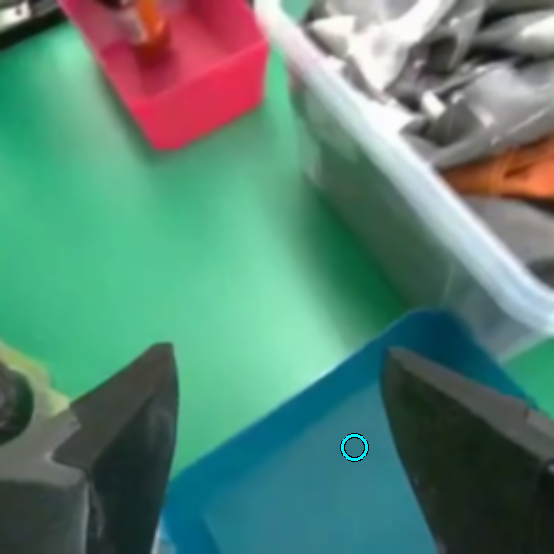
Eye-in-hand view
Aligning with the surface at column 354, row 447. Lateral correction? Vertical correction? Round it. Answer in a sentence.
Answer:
You point straight at the surface at column 354, row 447 after moving 6 centimetres to the right and 15 centimetres down.
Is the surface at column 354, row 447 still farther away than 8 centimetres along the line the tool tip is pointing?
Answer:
Yes.
